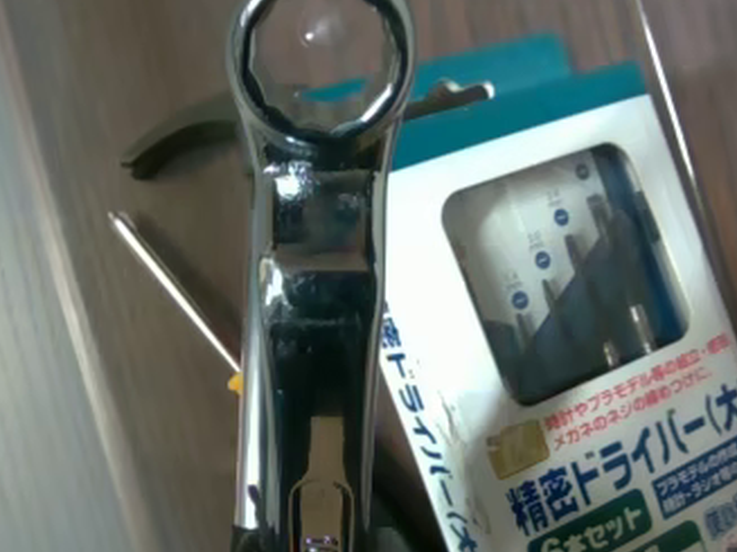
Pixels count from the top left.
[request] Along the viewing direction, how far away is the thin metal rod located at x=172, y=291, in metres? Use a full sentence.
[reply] Relative to the camera, the thin metal rod located at x=172, y=291 sits at a depth of 0.183 metres.
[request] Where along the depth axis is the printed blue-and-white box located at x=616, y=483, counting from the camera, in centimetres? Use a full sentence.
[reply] The printed blue-and-white box located at x=616, y=483 appears at a camera distance of 14.9 centimetres.
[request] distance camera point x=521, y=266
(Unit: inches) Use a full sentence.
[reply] Measured from the camera, point x=521, y=266 is 6.1 inches away.
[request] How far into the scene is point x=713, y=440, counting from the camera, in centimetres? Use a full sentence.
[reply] In this image, the depth of point x=713, y=440 is roughly 15.8 centimetres.
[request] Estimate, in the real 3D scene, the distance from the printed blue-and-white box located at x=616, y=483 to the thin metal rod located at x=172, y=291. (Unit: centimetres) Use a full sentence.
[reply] From the printed blue-and-white box located at x=616, y=483 to the thin metal rod located at x=172, y=291 it is 11.2 centimetres.
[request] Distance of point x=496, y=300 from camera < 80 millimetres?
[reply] No.
